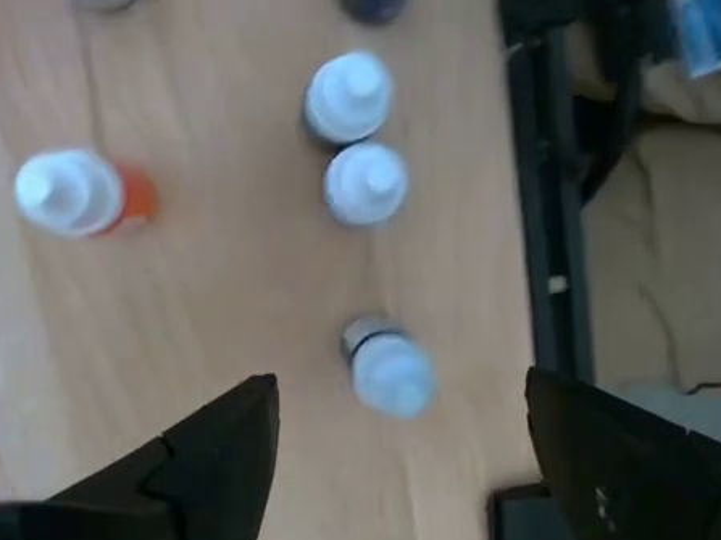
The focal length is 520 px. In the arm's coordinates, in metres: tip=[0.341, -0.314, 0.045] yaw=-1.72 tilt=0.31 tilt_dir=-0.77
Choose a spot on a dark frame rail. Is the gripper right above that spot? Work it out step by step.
Dark frame rail: at (539, 239)
Spot straight below the gripper: (393, 378)
Offset right in the image ≈ 0.054 m
Offset up in the image ≈ 0.030 m
Image right, in the arm's axes = (cos(yaw), sin(yaw)) = (cos(-1.72), sin(-1.72)) = (-0.149, -0.989)
Image up, in the arm's axes = (-sin(yaw), cos(yaw)) = (0.989, -0.149)
Move = offset right · image right + offset up · image up = 0.054 · (-0.149, -0.989) + 0.030 · (0.989, -0.149) = (0.022, -0.058) m
New position = tip + move = (0.341, -0.314) + (0.022, -0.058) = (0.363, -0.372) m
Distance to move = √(0.022² + (-0.058)²) = 0.062 m
Lined up (within 0.02 m)? 0.062 ≥ 0.02, so no
